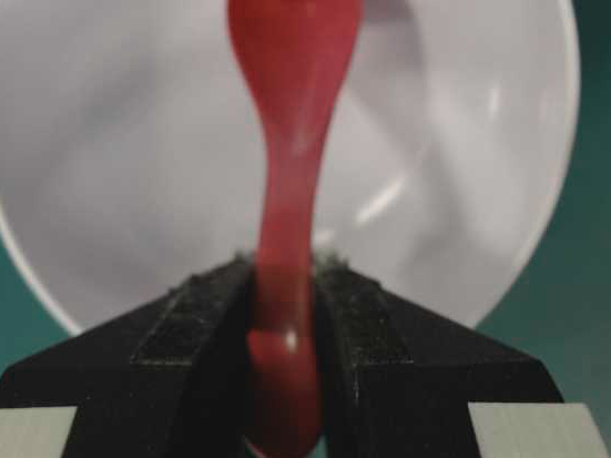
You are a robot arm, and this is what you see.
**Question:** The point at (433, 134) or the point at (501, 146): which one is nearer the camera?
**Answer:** The point at (501, 146).

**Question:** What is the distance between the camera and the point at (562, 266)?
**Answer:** 22.6 centimeters.

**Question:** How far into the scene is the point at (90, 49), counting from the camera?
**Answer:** 21.7 centimeters.

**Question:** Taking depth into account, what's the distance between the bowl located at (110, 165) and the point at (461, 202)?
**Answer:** 10.9 centimeters.

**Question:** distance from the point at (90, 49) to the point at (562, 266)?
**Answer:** 16.0 centimeters.

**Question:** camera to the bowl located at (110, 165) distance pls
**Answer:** 22.6 centimeters.

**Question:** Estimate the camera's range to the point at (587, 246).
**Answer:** 22.4 centimeters.

